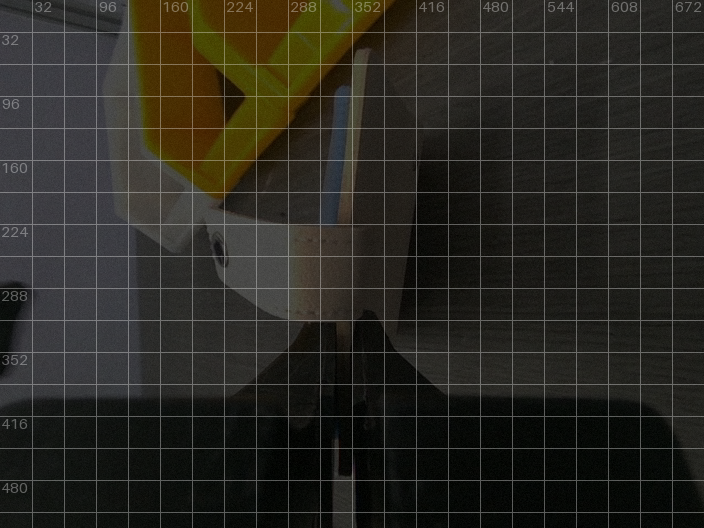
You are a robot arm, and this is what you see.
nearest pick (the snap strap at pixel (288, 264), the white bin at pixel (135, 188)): The snap strap
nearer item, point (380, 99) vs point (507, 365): Point (380, 99)
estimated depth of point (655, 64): 0.15 metres
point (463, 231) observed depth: 0.22 metres
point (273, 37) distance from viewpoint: 0.28 metres
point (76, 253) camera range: 0.72 metres
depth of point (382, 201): 0.14 metres
